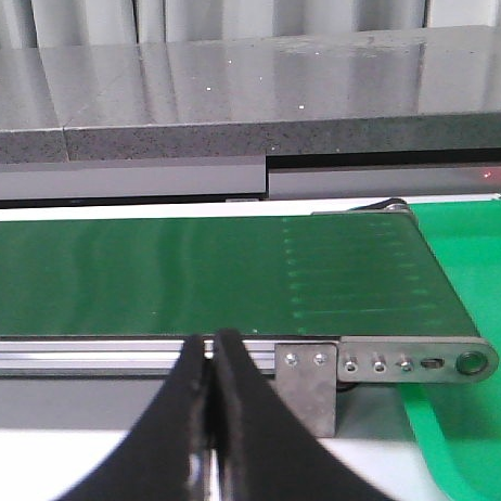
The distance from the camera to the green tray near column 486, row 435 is 31 cm.
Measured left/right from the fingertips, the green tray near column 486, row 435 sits 15 cm right.
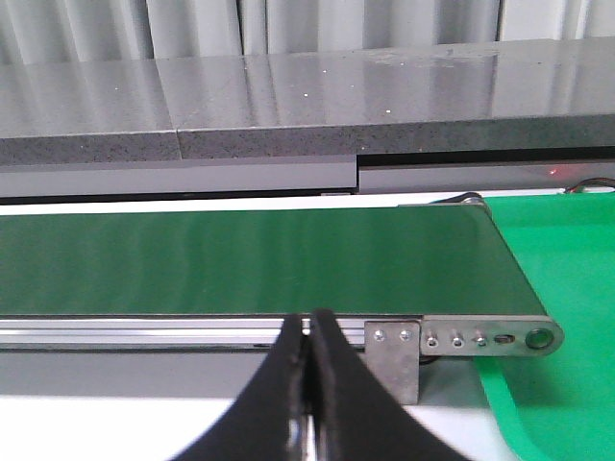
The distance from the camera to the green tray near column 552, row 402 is 31 cm.
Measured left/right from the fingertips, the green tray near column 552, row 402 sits 15 cm right.
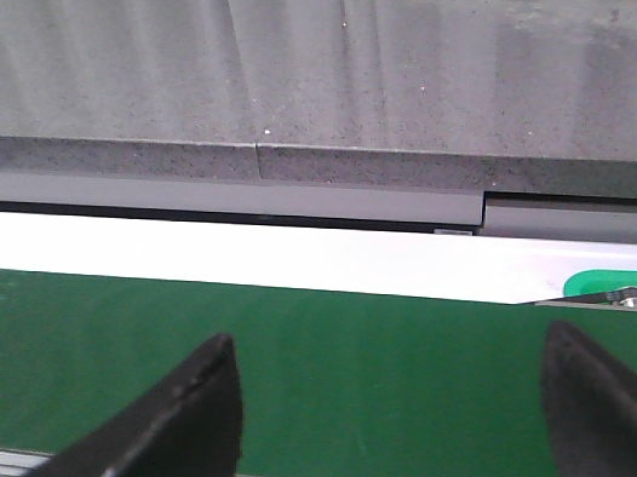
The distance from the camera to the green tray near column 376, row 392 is 35 cm.
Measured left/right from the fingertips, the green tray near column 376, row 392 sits 1 cm left.
